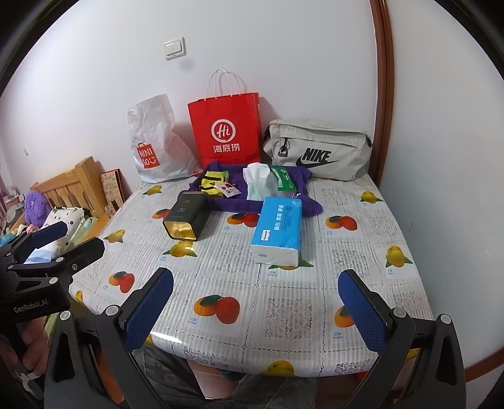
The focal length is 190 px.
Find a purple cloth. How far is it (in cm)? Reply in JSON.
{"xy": [300, 175], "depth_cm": 58.6}
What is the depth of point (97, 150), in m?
0.786
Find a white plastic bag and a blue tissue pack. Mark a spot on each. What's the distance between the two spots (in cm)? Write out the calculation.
White plastic bag: pixel (161, 155), depth ≈ 59.3 cm
Blue tissue pack: pixel (275, 240), depth ≈ 35.2 cm
Gap across the image ≈ 44.1 cm
Depth gap = 59.3 - 35.2 = 24.1 cm
Straight-line distance = sqrt(gap across the image^2 + depth gap^2) = sqrt(44.1^2 + 24.1^2) = 50.3 cm
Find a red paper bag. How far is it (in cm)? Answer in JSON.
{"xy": [226, 124], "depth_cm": 59.8}
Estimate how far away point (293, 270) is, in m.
0.362
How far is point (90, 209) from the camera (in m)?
0.927
